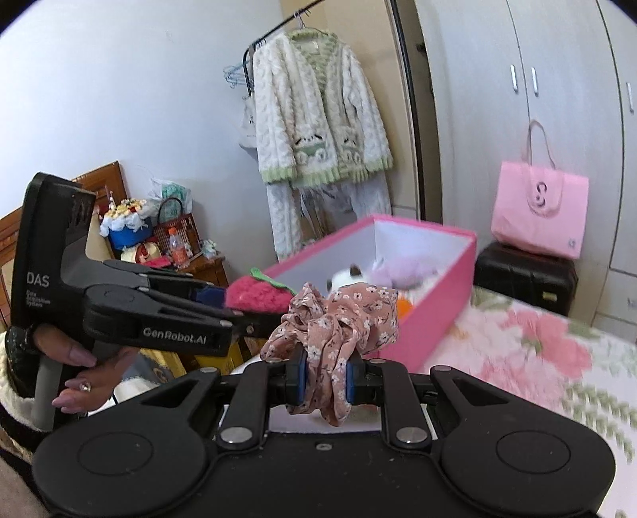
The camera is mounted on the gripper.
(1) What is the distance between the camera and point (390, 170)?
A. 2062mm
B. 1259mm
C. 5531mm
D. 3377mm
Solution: B. 1259mm
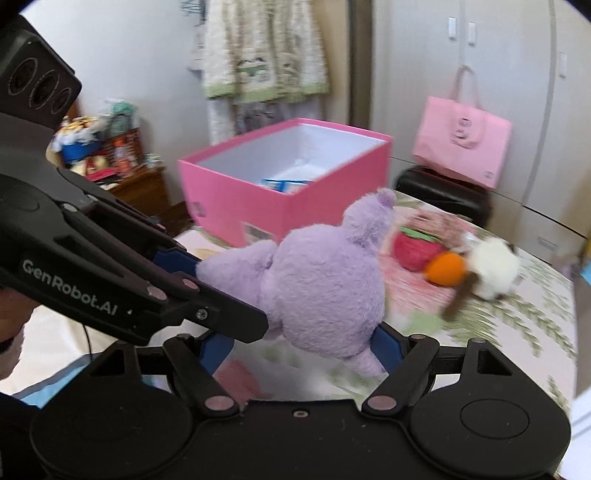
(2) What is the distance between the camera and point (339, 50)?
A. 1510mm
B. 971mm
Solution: B. 971mm
